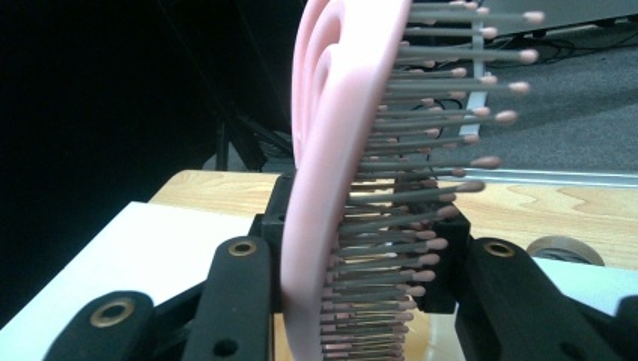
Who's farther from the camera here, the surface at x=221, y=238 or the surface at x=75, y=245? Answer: Probably the surface at x=75, y=245.
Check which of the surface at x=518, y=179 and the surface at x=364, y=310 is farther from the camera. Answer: The surface at x=518, y=179 is the farther one.
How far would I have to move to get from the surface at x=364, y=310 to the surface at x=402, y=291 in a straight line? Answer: Looks like 11mm.
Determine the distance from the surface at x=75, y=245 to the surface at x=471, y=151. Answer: Estimated: 1389mm.
